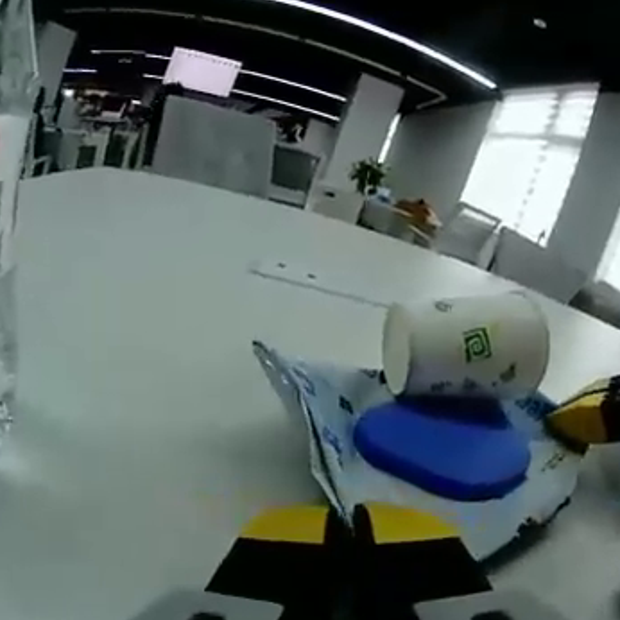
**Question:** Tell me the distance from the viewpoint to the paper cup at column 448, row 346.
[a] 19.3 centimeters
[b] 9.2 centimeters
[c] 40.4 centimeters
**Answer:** [a]

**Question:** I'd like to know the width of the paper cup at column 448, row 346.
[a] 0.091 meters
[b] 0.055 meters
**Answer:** [b]

